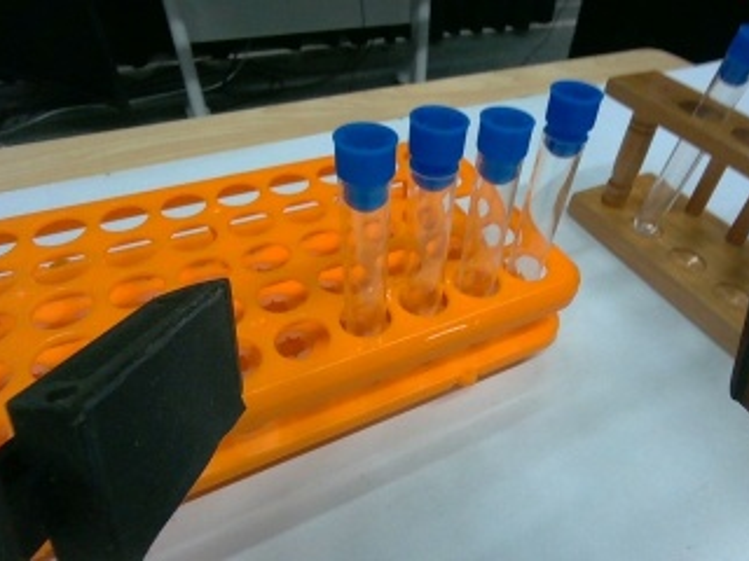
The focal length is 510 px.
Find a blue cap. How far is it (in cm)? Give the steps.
Position in the image: (363, 139)
Opposite edges: (365, 122), (365, 211)
Size in pixels = 211 − 122 = 89 px
Physical size ≈ 2.3 cm
Distance = focal length × physical size ÷ size in pixels = 510 × 2.3 ÷ 89 = 13.2 cm
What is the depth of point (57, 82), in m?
1.434
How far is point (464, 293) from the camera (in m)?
0.190
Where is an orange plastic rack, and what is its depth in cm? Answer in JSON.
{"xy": [52, 272], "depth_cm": 18.3}
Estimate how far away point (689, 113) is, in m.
0.244
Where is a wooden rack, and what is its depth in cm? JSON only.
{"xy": [701, 262], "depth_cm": 26.7}
